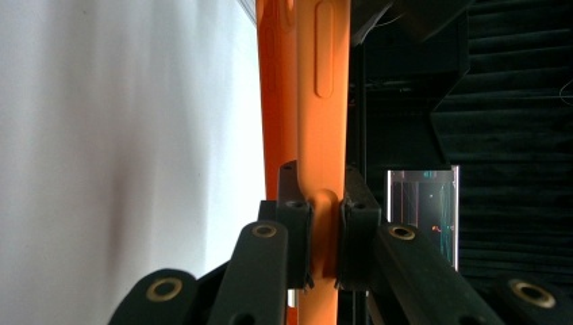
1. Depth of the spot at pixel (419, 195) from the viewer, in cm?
144
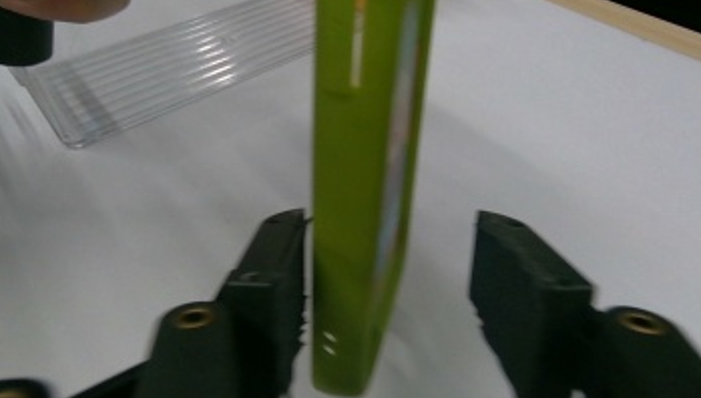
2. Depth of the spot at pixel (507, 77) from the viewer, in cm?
29
